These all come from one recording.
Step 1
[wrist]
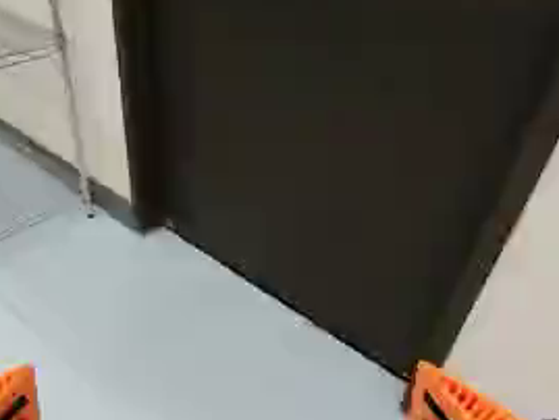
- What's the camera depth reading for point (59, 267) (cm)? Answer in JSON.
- {"answer_cm": 131.1}
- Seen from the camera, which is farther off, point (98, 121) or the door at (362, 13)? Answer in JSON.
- {"answer": "point (98, 121)"}
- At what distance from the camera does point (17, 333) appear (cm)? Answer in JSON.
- {"answer_cm": 110.3}
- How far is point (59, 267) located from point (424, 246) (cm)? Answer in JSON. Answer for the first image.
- {"answer_cm": 94.9}
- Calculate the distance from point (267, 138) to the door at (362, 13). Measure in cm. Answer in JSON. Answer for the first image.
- {"answer_cm": 33.1}
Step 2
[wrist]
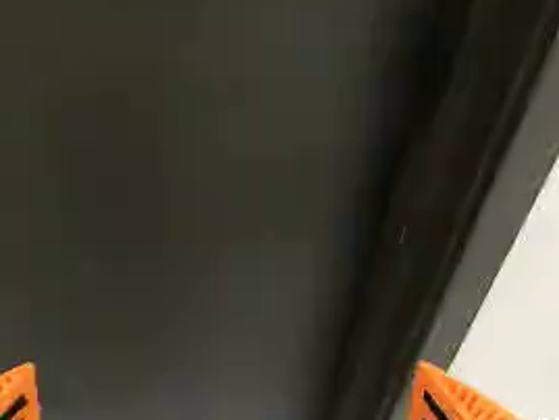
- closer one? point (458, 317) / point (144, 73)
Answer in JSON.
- {"answer": "point (144, 73)"}
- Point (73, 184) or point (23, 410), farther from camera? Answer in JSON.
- {"answer": "point (73, 184)"}
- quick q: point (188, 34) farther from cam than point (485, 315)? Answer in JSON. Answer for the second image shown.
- {"answer": false}
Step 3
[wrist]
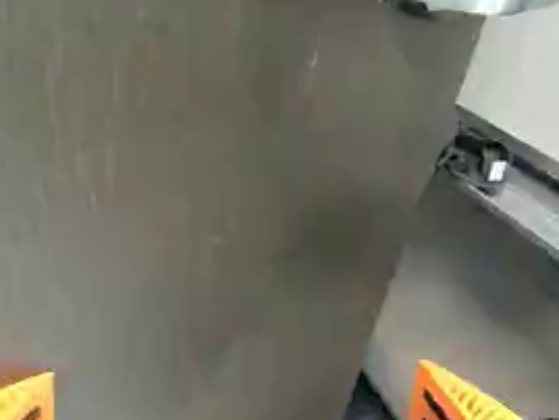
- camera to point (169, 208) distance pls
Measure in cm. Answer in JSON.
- {"answer_cm": 16.8}
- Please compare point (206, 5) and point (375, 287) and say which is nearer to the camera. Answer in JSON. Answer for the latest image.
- {"answer": "point (206, 5)"}
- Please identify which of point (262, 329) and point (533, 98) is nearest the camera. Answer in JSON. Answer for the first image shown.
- {"answer": "point (533, 98)"}
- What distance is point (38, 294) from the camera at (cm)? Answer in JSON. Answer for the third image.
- {"answer_cm": 13.8}
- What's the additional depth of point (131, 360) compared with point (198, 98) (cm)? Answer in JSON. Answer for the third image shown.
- {"answer_cm": 3.1}
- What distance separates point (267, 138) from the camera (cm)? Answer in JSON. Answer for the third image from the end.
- {"answer_cm": 110.6}
